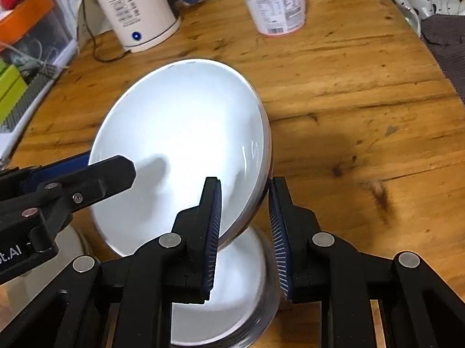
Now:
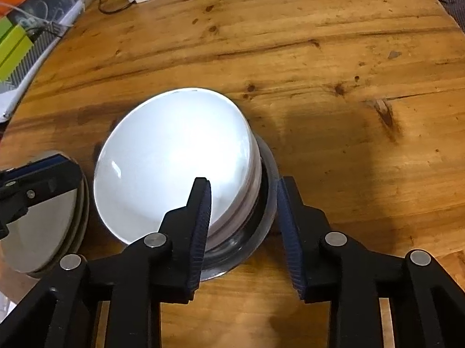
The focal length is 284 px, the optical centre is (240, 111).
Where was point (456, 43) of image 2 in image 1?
[452, 112]
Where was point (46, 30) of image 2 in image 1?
[41, 72]
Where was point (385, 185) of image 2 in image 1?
hidden
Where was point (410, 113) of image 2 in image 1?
[404, 193]
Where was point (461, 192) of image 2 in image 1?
[447, 268]
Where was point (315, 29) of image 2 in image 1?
[313, 100]
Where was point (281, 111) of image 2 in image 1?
hidden
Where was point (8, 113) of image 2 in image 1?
[4, 157]
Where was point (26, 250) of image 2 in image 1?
hidden
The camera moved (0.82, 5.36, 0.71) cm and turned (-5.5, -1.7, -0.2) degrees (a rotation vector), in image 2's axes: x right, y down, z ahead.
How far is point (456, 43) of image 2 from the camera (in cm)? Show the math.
Match in image 1: (452, 112)
Lens distortion: too large to triangulate
Depth ~ 24.5 cm
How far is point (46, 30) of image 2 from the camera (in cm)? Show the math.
Match in image 1: (41, 72)
Lens distortion: too large to triangulate
Depth ~ 61.2 cm
